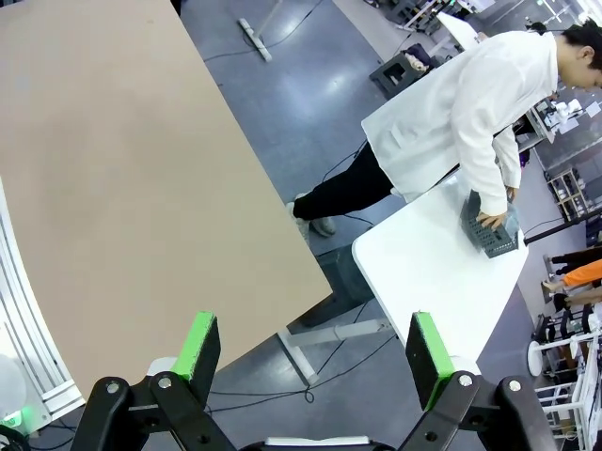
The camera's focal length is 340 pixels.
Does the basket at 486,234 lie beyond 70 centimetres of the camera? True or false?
True
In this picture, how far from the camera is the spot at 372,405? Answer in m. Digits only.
1.783
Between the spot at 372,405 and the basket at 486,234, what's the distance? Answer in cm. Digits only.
119.5
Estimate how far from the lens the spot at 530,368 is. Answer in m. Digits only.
2.911
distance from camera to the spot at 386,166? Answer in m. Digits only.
1.230
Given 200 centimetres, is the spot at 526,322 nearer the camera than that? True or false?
False
